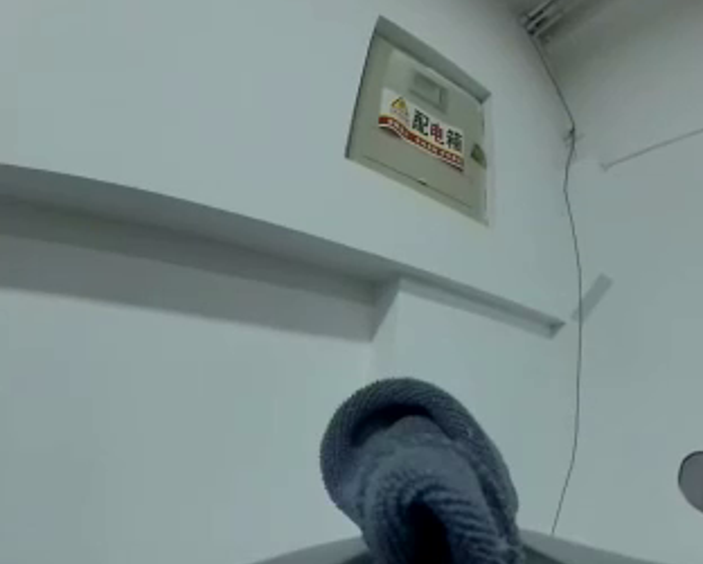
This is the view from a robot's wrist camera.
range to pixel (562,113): 135.4cm.
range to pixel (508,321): 93.9cm.
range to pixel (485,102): 112.6cm.
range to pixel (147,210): 61.9cm.
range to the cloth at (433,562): 6.5cm.
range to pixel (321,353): 78.5cm.
